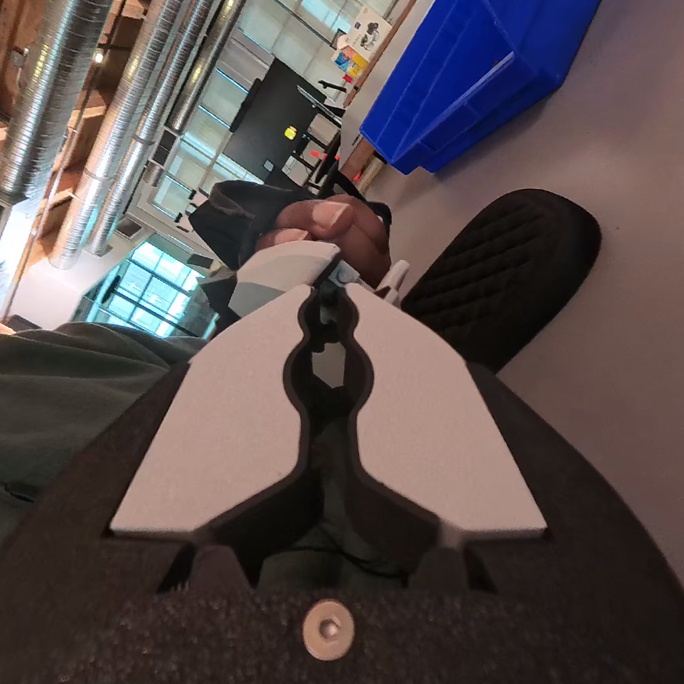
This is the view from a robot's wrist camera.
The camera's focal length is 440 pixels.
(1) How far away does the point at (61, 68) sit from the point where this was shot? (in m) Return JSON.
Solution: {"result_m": 3.191}
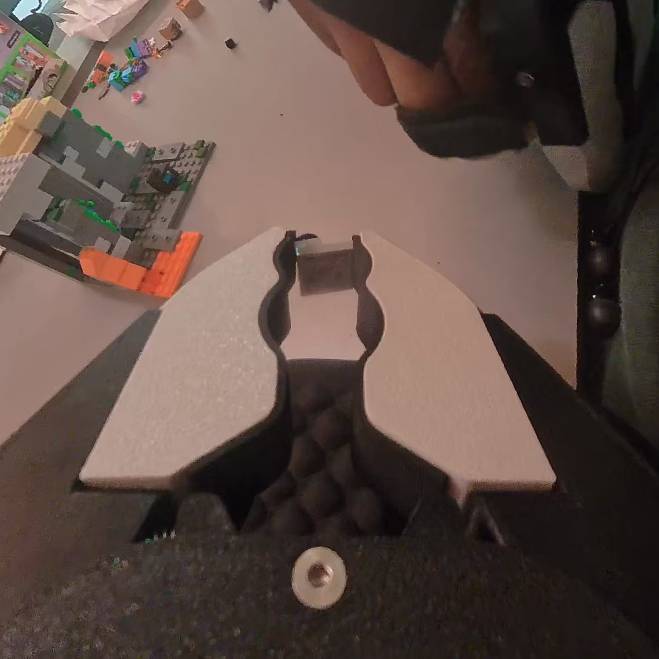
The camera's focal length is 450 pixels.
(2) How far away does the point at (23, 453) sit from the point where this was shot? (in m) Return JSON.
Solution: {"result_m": 0.068}
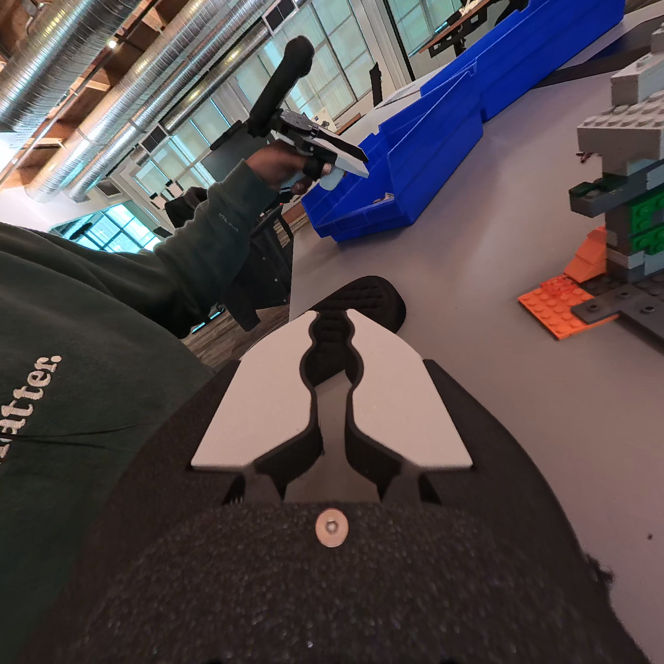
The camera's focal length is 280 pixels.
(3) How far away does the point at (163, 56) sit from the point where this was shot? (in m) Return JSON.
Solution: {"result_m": 4.076}
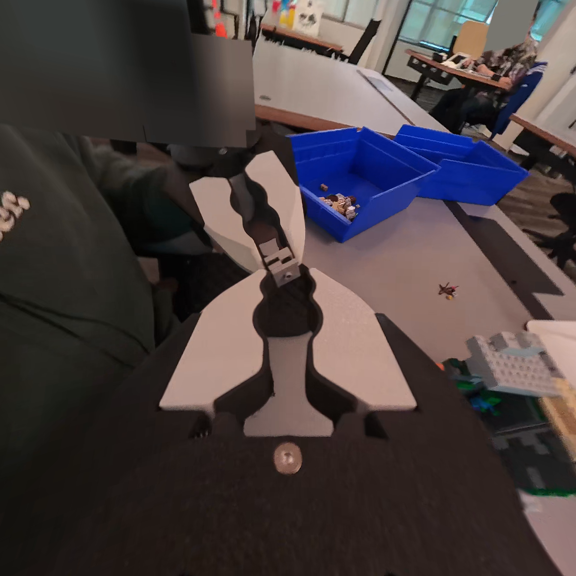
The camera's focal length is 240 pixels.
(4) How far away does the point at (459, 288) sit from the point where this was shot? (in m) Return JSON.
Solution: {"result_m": 0.434}
